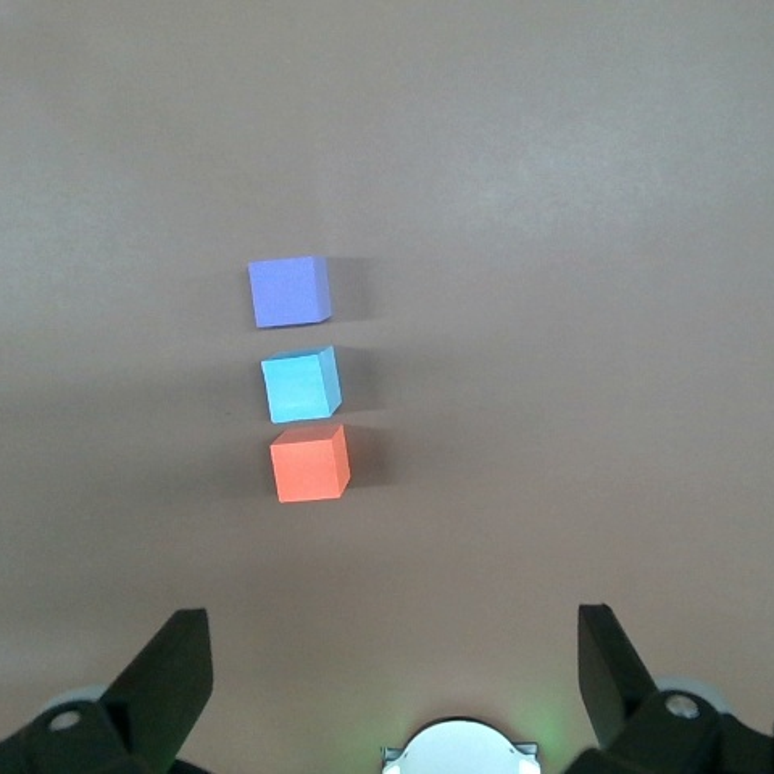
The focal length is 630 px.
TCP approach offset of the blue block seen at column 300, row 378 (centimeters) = 42
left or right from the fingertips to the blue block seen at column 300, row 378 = left
